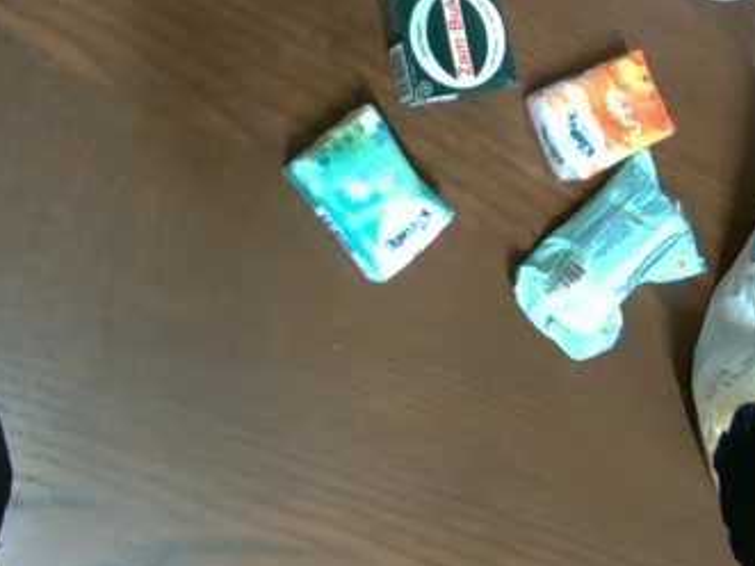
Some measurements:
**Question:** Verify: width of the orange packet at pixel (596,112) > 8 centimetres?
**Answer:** No.

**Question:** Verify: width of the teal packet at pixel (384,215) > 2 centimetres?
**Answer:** Yes.

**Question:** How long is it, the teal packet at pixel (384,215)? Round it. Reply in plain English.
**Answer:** The maximum extent of the teal packet at pixel (384,215) is roughly 7 centimetres.

